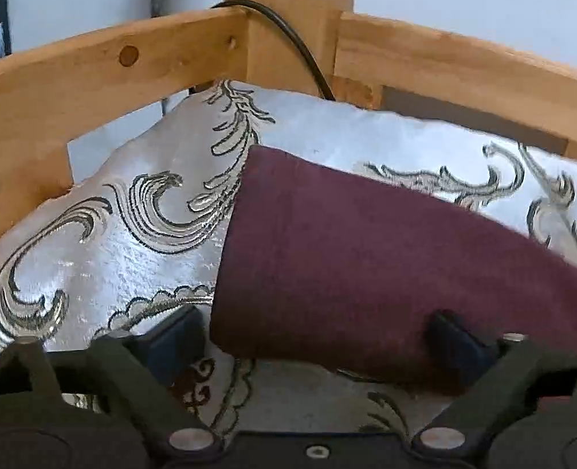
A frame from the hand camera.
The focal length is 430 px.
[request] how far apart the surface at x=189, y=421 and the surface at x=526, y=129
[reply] 31.6cm.
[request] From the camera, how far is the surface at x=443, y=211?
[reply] 18.1cm.
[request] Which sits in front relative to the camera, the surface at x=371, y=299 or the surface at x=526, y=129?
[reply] The surface at x=371, y=299.
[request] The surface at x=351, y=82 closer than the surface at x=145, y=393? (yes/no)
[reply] No.
